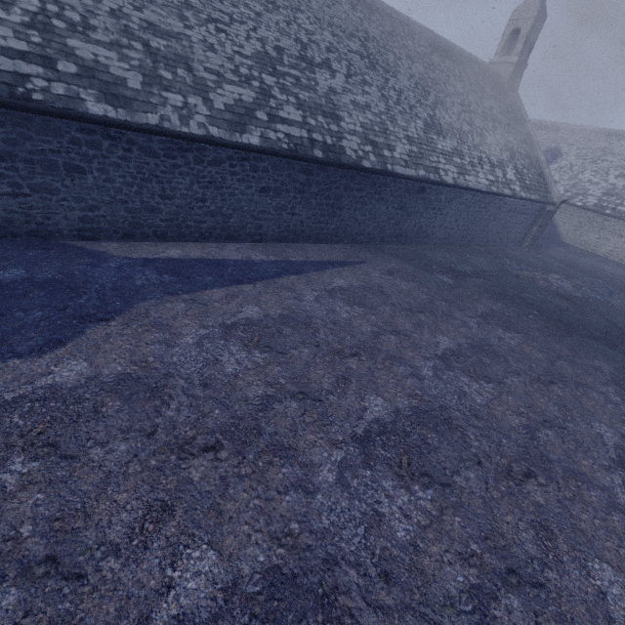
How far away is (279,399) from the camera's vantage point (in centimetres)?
494

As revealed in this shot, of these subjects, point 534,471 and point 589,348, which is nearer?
point 534,471

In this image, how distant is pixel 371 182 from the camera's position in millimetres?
11547

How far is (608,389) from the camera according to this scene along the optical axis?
7438mm

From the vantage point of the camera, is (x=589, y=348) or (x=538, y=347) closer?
(x=538, y=347)

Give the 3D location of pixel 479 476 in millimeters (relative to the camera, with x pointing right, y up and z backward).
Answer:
(2437, -2380, -4547)

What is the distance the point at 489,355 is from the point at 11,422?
8743 millimetres

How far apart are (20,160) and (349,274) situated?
8.29 meters

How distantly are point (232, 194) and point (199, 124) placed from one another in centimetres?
190

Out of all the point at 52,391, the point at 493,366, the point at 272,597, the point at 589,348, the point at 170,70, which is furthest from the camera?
the point at 589,348

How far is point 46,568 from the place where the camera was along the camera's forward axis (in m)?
2.73

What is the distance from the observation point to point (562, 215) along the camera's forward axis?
26.2 m

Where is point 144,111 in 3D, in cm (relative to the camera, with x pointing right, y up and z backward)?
(-391, 466, -726)

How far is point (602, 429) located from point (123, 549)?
8.07 m

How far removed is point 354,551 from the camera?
3373 millimetres

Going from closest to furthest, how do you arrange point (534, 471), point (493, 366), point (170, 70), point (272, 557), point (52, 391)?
point (272, 557) → point (52, 391) → point (534, 471) → point (493, 366) → point (170, 70)

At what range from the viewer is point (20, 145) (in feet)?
21.3

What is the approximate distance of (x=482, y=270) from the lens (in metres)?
13.6

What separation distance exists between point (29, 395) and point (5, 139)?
18.7 feet

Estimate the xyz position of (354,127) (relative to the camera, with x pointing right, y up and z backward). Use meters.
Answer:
(1.47, 6.55, -11.06)

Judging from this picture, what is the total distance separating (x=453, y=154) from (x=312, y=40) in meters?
7.58

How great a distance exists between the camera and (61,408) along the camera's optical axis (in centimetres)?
402

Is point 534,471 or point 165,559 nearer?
point 165,559
